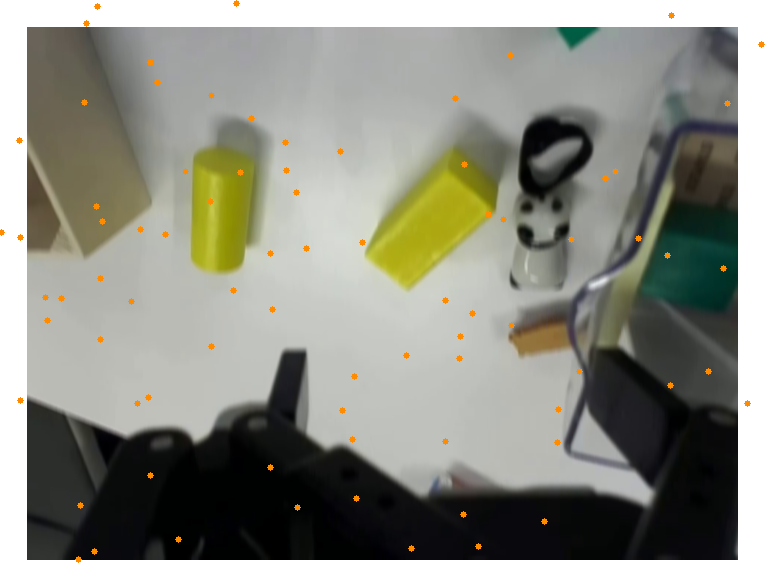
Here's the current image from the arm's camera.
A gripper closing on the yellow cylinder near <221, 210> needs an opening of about 3.0 cm.
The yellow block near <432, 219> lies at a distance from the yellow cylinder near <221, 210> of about 10.8 cm.
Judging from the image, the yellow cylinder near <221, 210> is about 6.8 cm long.
